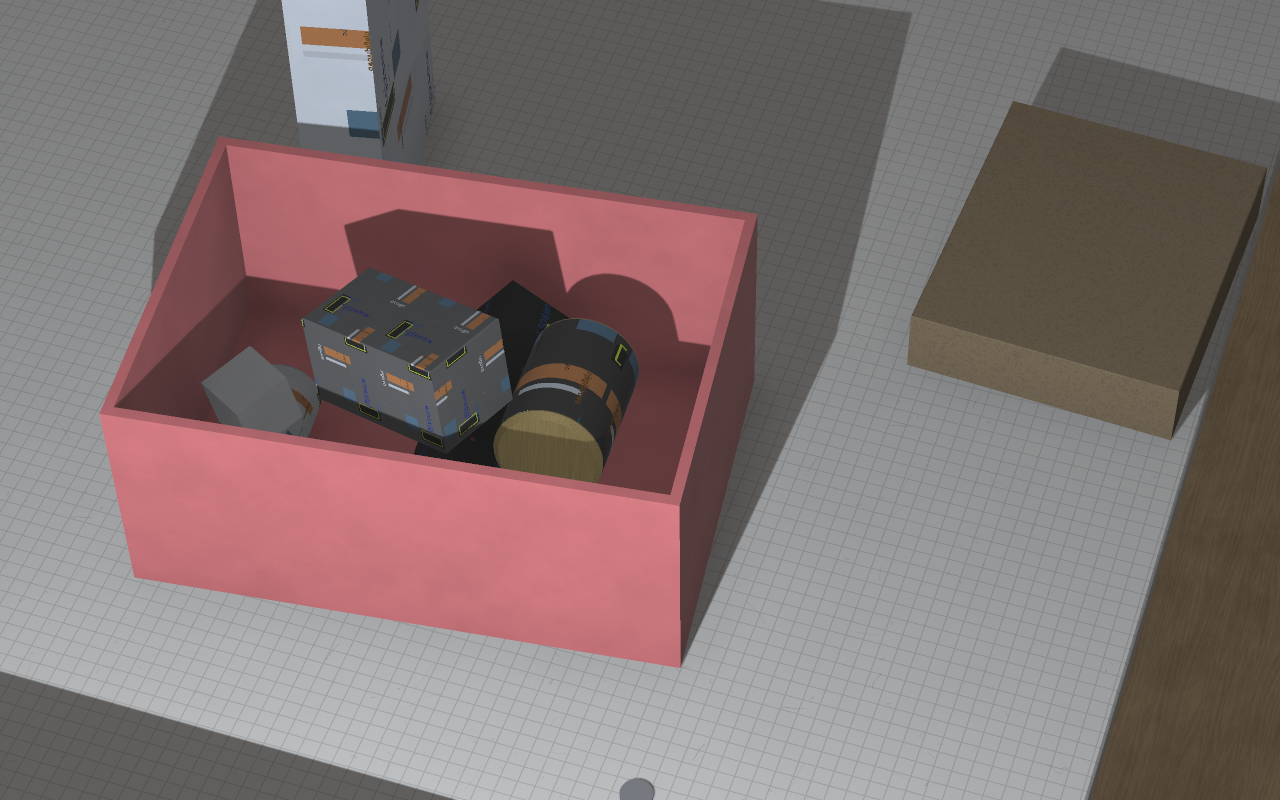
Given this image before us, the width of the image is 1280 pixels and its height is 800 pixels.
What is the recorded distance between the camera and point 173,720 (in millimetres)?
2095

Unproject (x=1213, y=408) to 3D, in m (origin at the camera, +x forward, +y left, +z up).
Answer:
(3.510, -0.631, -0.009)

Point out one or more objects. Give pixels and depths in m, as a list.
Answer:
- block (252, 394): 2.148 m
- box (1087, 269): 2.280 m

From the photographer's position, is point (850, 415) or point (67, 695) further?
point (850, 415)

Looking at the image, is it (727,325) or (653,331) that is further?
(653,331)

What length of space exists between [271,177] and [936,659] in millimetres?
569

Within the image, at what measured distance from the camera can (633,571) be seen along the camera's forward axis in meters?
2.049

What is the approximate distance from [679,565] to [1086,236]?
1.502 ft

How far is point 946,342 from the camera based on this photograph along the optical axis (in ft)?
7.407

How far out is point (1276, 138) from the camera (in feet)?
8.004

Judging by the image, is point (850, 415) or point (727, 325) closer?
point (727, 325)

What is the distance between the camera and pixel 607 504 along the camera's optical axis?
2003 mm

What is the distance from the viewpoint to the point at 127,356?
207.8 cm

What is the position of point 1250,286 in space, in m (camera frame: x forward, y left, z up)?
(3.630, -0.695, 0.129)

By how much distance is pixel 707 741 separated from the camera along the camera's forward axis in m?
2.078

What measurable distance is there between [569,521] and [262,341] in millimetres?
386

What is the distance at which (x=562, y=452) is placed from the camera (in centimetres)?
207.6

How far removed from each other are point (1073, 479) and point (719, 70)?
1.584ft
